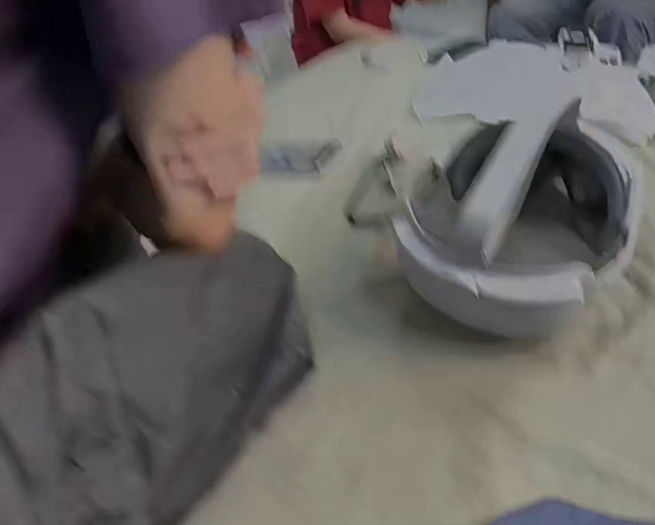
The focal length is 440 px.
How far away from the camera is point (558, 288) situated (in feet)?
0.945

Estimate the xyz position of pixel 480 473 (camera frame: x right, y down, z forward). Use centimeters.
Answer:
(9.7, 13.8, 25.3)

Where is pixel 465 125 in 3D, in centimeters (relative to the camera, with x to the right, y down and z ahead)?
(18.2, -20.3, 60.6)

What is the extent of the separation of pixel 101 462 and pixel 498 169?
0.333m

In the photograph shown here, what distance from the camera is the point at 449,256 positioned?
1.002ft

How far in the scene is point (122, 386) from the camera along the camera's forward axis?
26.6 centimetres

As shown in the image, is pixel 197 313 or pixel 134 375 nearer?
pixel 134 375

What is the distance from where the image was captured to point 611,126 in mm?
523

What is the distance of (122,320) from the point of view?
27.8 centimetres

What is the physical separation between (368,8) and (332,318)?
123.5cm

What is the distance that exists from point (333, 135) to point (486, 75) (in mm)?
259

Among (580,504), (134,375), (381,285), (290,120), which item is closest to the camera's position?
(580,504)

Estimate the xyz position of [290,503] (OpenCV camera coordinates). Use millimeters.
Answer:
(-34, 162, 278)

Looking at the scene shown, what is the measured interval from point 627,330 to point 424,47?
892mm

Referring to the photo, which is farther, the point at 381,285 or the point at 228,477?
the point at 381,285

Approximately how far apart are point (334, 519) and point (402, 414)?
91 millimetres

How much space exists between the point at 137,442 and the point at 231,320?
110 millimetres

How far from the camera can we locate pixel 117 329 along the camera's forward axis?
0.274m

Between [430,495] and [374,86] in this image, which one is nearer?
[430,495]

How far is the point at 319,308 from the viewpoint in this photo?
0.407 meters

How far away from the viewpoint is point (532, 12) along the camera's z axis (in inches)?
39.11

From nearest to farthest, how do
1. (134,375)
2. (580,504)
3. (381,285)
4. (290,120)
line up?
1. (580,504)
2. (134,375)
3. (381,285)
4. (290,120)

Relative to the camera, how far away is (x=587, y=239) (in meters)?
0.330
